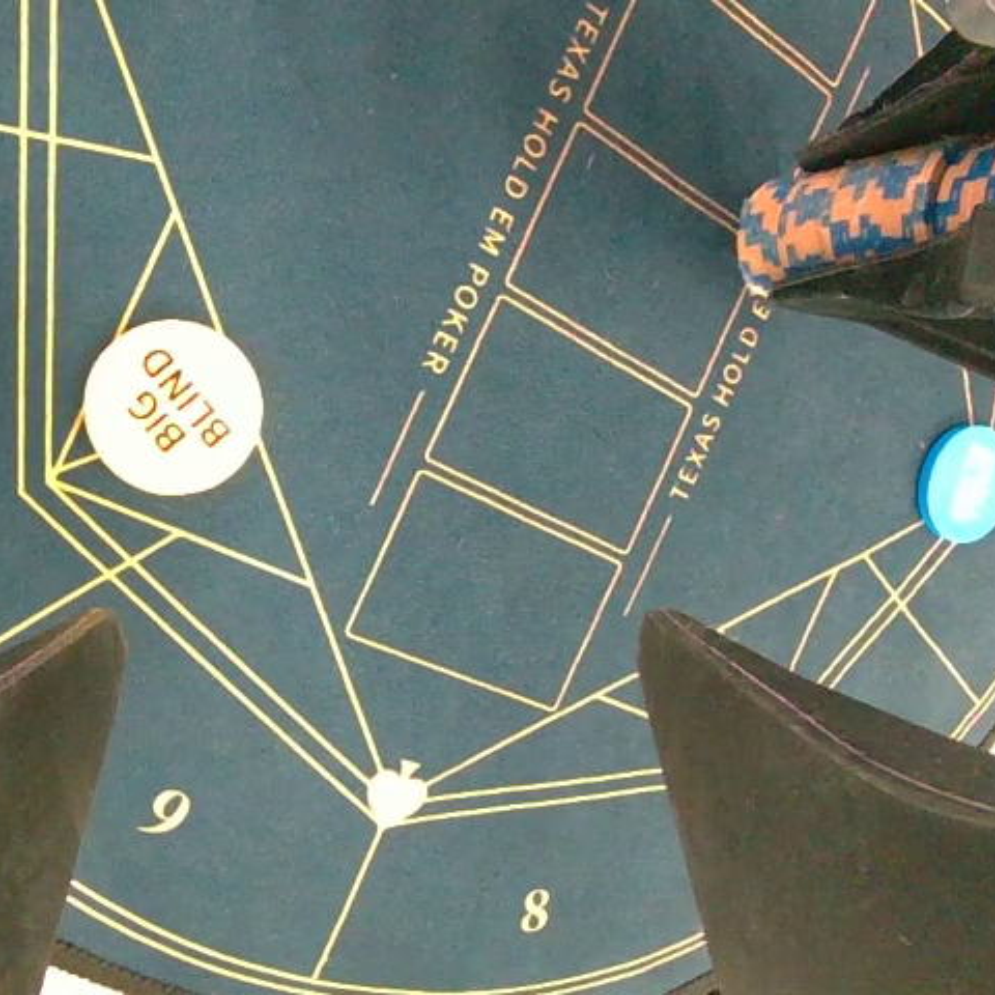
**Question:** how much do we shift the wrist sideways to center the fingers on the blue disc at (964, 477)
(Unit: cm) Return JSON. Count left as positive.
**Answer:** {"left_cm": -24.1}

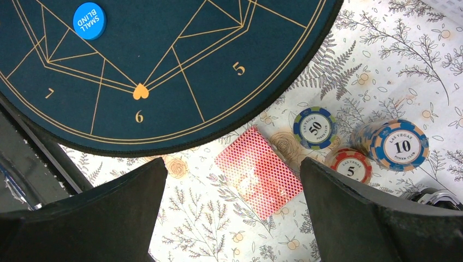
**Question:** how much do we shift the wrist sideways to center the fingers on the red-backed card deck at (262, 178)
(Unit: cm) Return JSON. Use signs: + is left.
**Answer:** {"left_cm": -3.4}

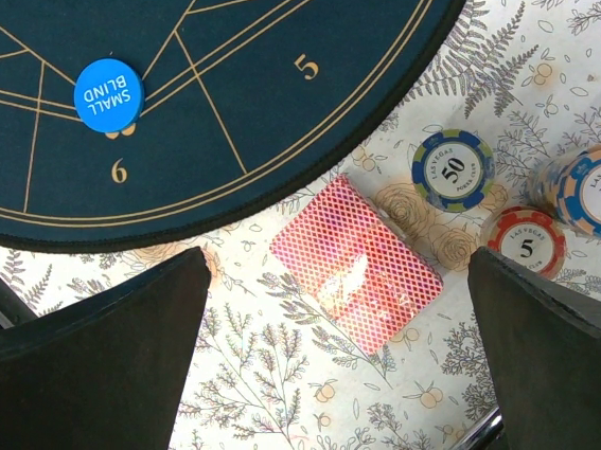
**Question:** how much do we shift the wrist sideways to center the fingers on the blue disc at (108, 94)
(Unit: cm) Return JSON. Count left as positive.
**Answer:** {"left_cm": 15.6}

